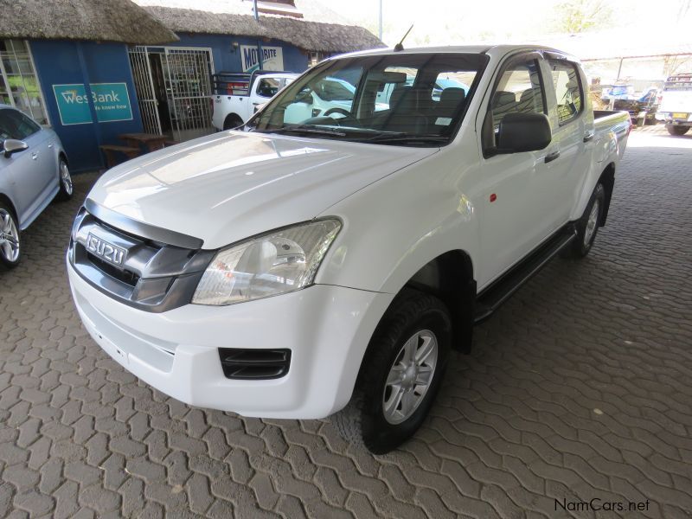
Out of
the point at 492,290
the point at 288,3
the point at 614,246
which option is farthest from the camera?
the point at 288,3

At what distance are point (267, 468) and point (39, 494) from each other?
1.04 m

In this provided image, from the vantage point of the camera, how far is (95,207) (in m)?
2.21

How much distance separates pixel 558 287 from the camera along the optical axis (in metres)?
4.13

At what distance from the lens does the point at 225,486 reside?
2174 mm

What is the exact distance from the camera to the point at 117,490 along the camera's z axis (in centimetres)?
215

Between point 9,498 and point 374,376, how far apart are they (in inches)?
70.0

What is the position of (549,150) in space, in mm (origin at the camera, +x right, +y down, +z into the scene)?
(1337, -712, 3025)

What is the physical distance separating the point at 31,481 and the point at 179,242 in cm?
149

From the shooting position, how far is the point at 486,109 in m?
2.44

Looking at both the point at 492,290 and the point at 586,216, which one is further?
the point at 586,216

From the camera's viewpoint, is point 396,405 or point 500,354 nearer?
point 396,405

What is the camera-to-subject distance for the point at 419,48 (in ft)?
9.68

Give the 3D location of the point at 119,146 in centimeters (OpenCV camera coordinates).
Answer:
(-433, -216, 883)

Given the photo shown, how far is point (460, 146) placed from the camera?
227 centimetres

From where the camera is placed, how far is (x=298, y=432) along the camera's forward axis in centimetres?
250

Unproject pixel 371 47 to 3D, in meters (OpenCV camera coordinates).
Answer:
(0.99, -8.24, 17.89)

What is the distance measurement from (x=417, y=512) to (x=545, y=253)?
214 centimetres

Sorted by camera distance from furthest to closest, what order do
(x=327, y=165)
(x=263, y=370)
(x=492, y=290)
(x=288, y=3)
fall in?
(x=288, y=3) → (x=492, y=290) → (x=327, y=165) → (x=263, y=370)

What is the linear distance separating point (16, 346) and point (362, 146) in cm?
289

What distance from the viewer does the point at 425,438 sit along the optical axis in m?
2.44

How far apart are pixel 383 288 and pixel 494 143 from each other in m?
1.19

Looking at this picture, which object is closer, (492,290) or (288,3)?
(492,290)
